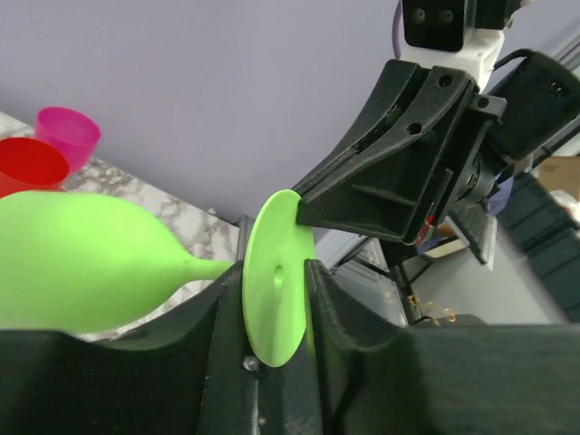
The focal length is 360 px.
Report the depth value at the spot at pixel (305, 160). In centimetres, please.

80.7 centimetres.

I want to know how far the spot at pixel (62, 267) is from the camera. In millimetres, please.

153 millimetres.

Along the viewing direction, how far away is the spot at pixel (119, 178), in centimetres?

74.4 centimetres.

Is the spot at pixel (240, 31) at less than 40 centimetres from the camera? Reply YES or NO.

NO.

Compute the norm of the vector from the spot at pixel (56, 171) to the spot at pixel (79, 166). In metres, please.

0.068 metres.

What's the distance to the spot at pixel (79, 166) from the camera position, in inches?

21.4 inches.

